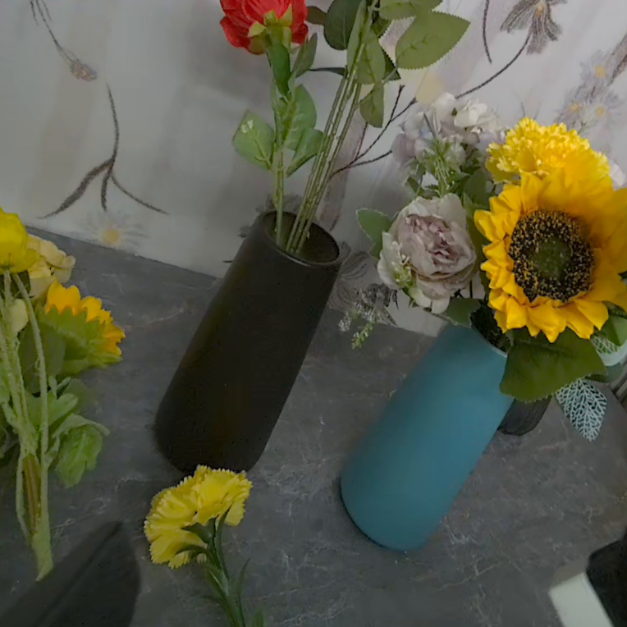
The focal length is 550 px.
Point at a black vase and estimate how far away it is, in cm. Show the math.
Pixel: (234, 380)
Edges: (200, 324), (298, 371)
Apparent size = sqrt((298 - 200)^2 + (371 - 324)^2) = 109 px
Physical size: about 8.1 cm
Distance = focal length * physical size / apparent size = 550 * 8.1 / 109 = 40.9 cm
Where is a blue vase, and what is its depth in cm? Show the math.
Pixel: (409, 469)
Edges: (385, 409), (472, 469)
Apparent size = sqrt((472 - 385)^2 + (469 - 409)^2) = 106 px
Physical size: about 8.3 cm
Distance = focal length * physical size / apparent size = 550 * 8.3 / 106 = 43.1 cm
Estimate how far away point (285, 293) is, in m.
0.384
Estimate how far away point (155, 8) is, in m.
0.553
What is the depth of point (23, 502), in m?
0.336
